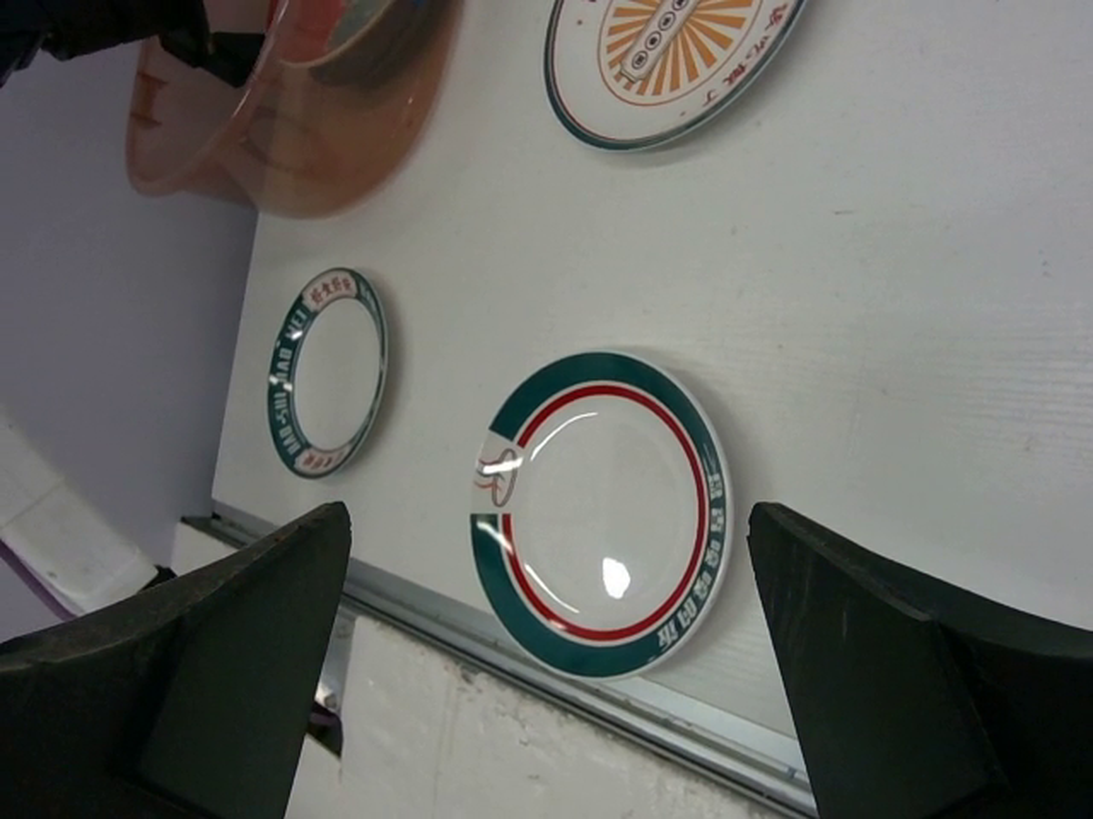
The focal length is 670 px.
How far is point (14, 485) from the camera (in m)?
0.46
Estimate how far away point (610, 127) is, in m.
0.45
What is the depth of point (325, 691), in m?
0.58
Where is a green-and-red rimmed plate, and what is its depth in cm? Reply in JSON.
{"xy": [607, 495], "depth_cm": 42.1}
